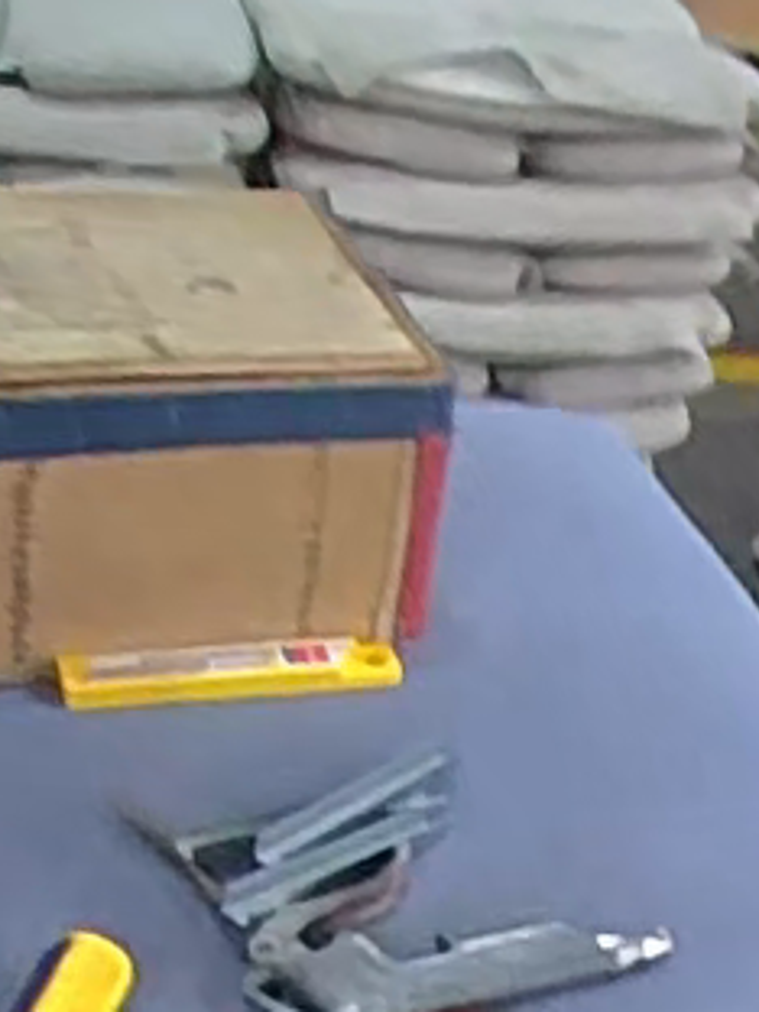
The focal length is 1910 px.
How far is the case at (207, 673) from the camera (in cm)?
74.8
